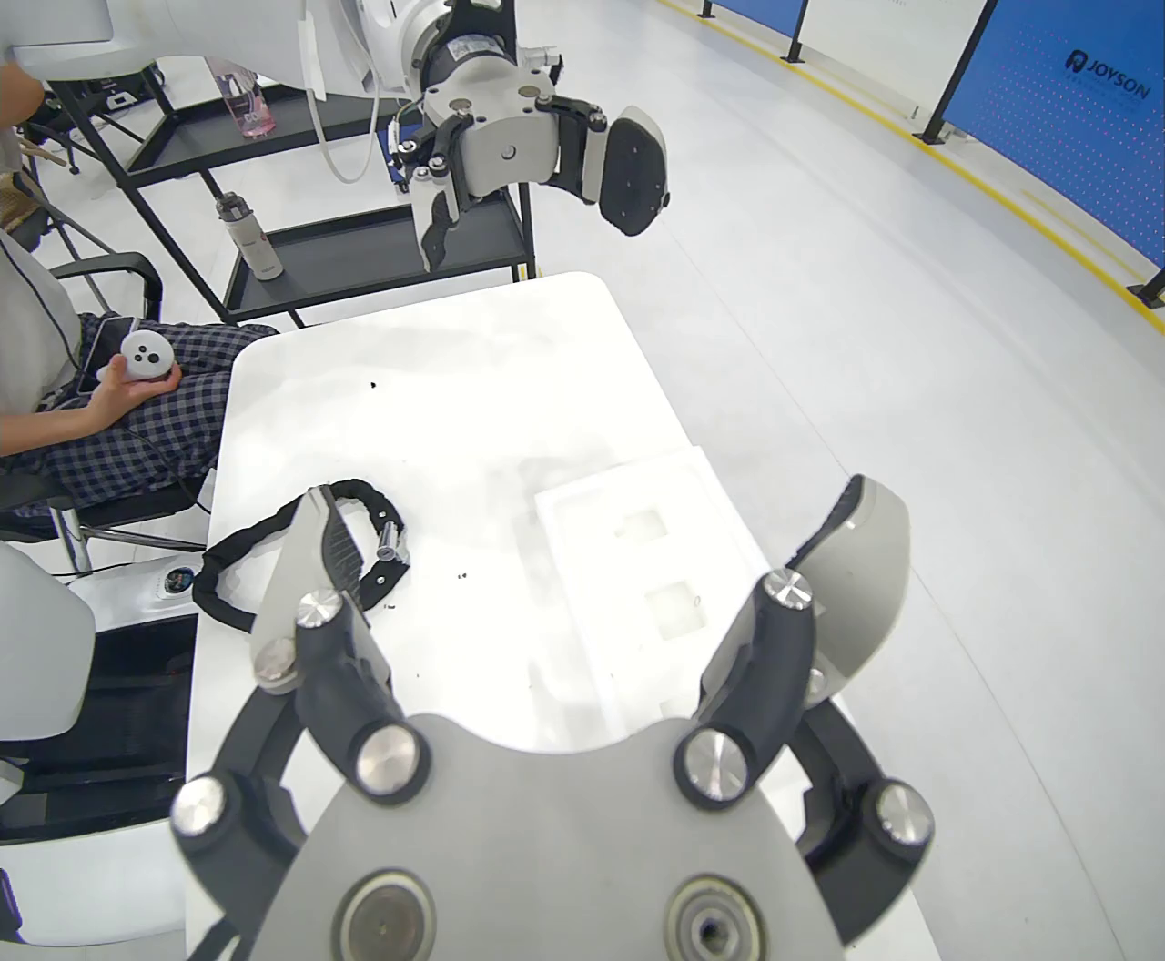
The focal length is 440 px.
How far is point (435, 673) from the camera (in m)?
0.424
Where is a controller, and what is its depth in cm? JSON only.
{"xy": [146, 358], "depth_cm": 62.3}
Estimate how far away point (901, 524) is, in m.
0.083
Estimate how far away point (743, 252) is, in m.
1.739
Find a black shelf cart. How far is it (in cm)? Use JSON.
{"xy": [300, 247], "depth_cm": 109.4}
